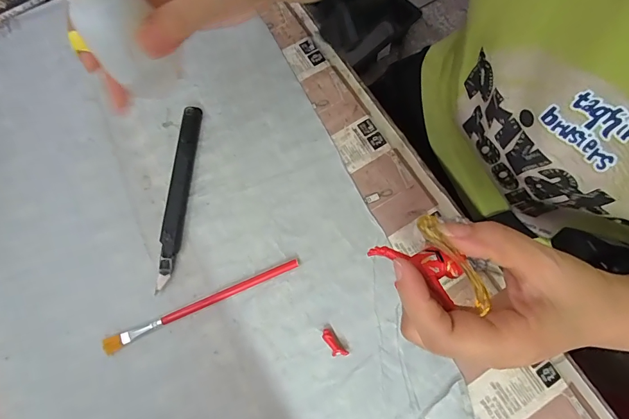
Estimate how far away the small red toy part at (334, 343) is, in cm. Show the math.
Opposite edges: (324, 327), (344, 355)
Real span across the line of sight ~ 2.5 cm
Span in pixels = sqrt((344 - 324)**2 + (355 - 327)**2) = 34 px
Focal length ~ 380 px
Depth = focal length * real span / span in pixels = 380 * 2.5 / 34 = 27.9 cm
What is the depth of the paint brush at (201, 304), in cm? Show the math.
Opposite edges: (103, 349), (295, 257)
Real span across the line of sight ~ 16.0 cm
Span in pixels = sqrt((295 - 103)**2 + (349 - 257)**2) = 213 px
Depth = focal length * real span / span in pixels = 380 * 16.0 / 213 = 28.5 cm
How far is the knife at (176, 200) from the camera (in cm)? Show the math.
Opposite edges: (193, 106), (162, 290)
Real span across the line of sight ~ 15.0 cm
Span in pixels = sqrt((193 - 162)**2 + (290 - 106)**2) = 187 px
Depth = focal length * real span / span in pixels = 380 * 15.0 / 187 = 30.5 cm
